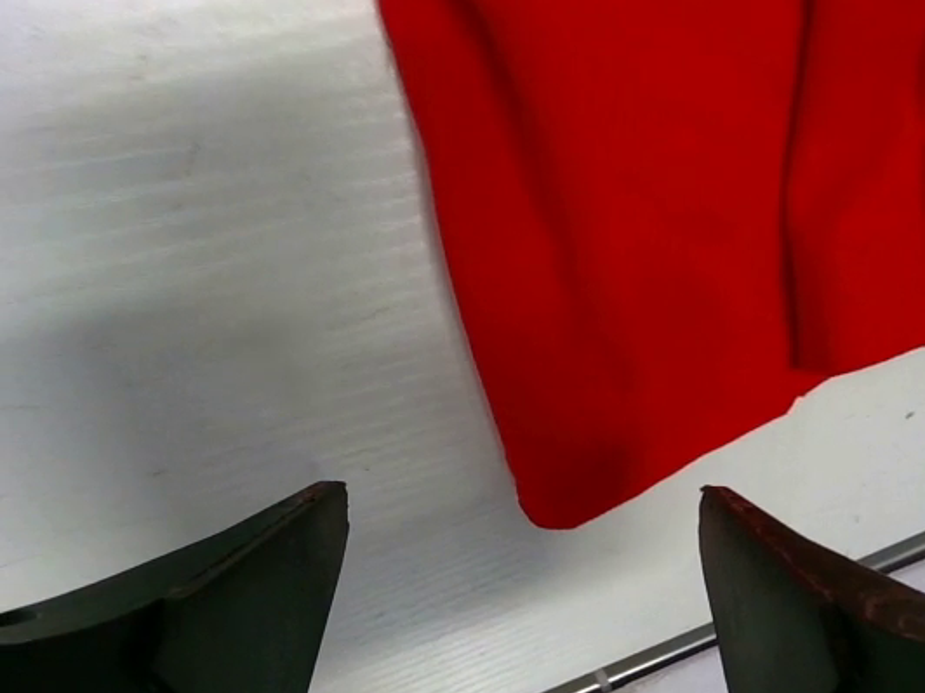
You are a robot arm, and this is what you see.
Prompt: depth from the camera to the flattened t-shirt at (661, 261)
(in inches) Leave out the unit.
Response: 6

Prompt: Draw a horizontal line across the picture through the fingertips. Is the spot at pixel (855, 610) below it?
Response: yes

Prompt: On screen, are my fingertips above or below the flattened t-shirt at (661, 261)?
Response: below

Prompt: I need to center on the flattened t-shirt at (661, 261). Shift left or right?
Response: right

